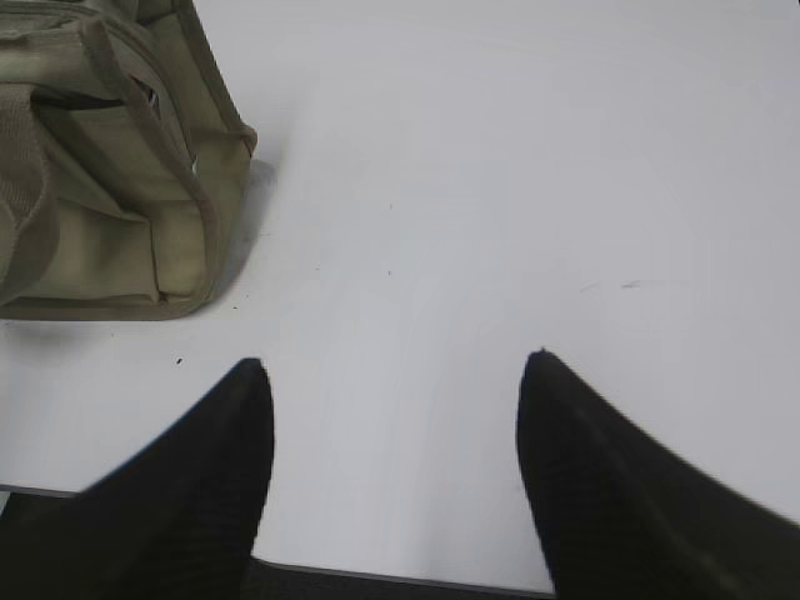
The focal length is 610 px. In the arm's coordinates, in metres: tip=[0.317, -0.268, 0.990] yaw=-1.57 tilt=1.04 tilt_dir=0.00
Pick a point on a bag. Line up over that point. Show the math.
Bag: at (108, 175)
Spot straight below the gripper: (390, 593)
Error right in the image ≈ -0.162 m
Error up in the image ≈ 0.207 m
Image right, in the arm's axes = (cos(yaw), sin(yaw)) = (cos(-1.57), sin(-1.57)) = (0.001, -1.000)
Image up, in the arm's axes = (-sin(yaw), cos(yaw)) = (1.000, 0.001)
Move = error right · image right + error up · image up = -0.162 · (0.001, -1.000) + 0.207 · (1.000, 0.001) = (0.207, 0.162) m
Goal = tip + move = (0.317, -0.268) + (0.207, 0.162) = (0.524, -0.106) m
Length of the move = √(0.207² + 0.162²) = 0.263 m
Lined up to begin with (within 0.02 m)? 0.263 ≥ 0.02, so no
